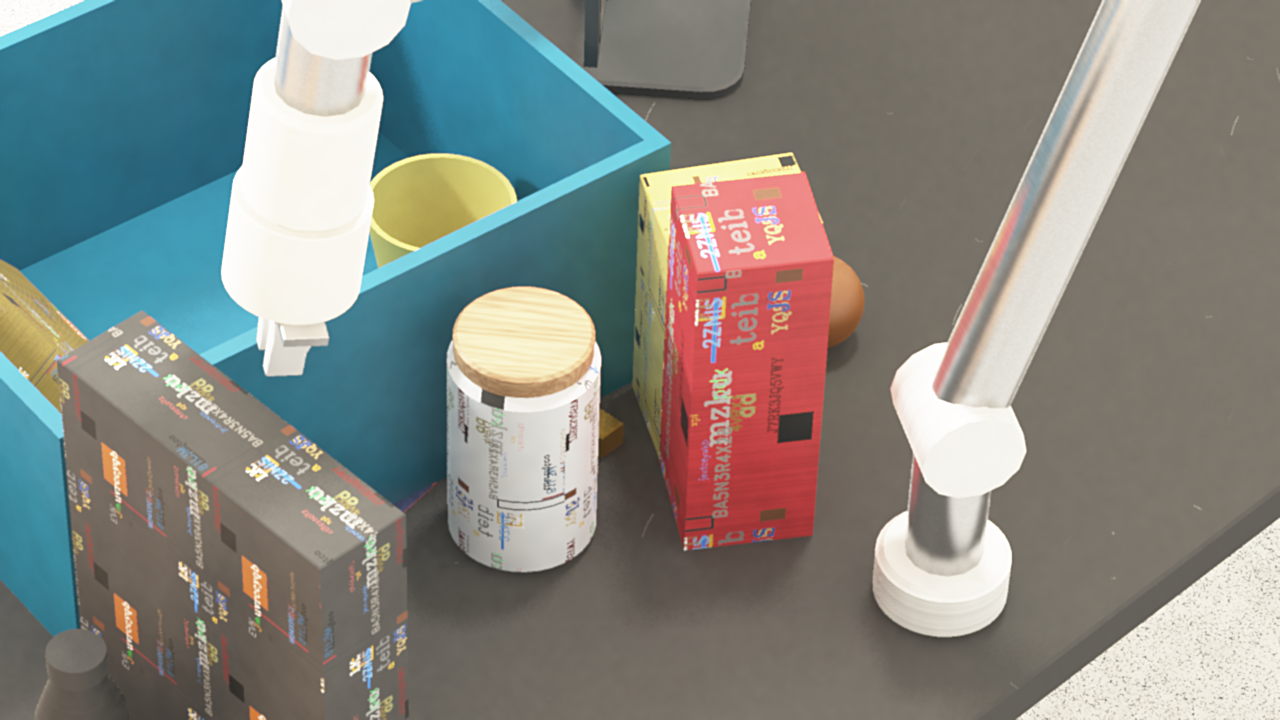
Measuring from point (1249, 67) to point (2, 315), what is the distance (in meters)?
0.83

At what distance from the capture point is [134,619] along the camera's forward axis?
2160mm

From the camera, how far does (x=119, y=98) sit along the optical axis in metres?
2.49

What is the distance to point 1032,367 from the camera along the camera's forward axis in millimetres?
2488

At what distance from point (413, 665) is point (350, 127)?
420 millimetres

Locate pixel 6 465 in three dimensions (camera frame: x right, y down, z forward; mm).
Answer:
(-336, 56, 2257)

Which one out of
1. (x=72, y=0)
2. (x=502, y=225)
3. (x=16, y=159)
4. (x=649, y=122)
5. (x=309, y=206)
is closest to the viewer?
(x=309, y=206)

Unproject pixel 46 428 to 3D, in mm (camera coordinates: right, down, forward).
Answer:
(-305, 35, 2187)

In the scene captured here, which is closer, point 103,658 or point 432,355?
point 103,658

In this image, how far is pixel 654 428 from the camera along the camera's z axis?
2423mm

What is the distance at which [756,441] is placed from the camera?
2322mm

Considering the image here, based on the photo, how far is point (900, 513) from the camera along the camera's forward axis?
239.6 cm

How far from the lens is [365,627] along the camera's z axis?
203.8cm

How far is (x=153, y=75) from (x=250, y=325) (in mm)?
158

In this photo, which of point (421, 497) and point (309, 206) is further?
point (421, 497)

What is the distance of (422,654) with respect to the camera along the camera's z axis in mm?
2306

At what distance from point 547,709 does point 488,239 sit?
0.26 meters
